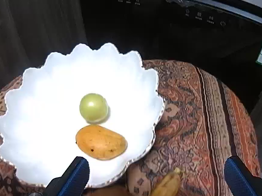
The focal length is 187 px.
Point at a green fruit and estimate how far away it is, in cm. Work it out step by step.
Pixel: (94, 108)
Endpoints: (80, 114), (107, 102)
Apparent span = sqrt((107 - 80)^2 + (114 - 102)^2) = 30 px
True span: about 4.6 cm
Depth = focal length * true span / apparent span = 187 * 4.6 / 30 = 28.7 cm
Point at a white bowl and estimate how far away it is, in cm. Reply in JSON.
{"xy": [33, 140], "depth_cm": 27.0}
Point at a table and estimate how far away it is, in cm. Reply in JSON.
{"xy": [214, 140], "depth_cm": 29.9}
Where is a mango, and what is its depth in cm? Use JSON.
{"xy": [101, 142], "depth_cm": 24.8}
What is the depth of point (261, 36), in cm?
32.5
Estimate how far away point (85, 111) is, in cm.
27.6
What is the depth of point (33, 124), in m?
0.286
